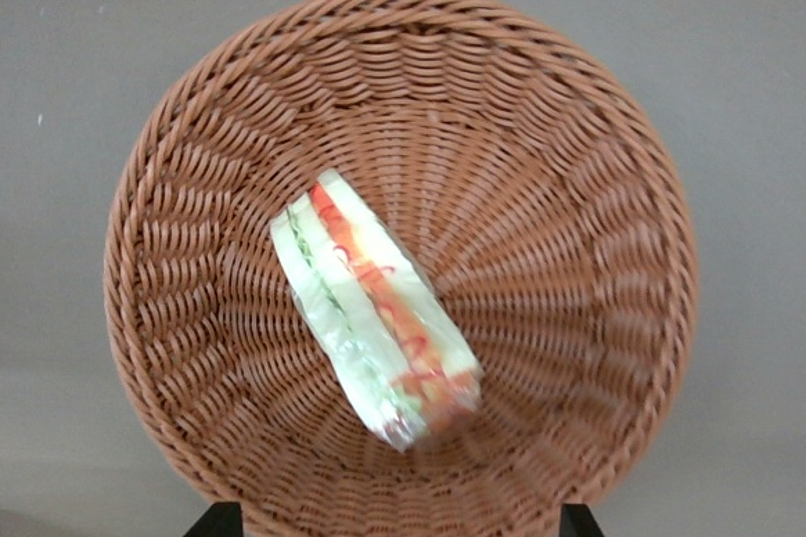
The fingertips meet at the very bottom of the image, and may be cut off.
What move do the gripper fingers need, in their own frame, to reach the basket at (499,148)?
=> Roughly 0.04 meters to the right, 0.13 meters up and 0.15 meters forward.
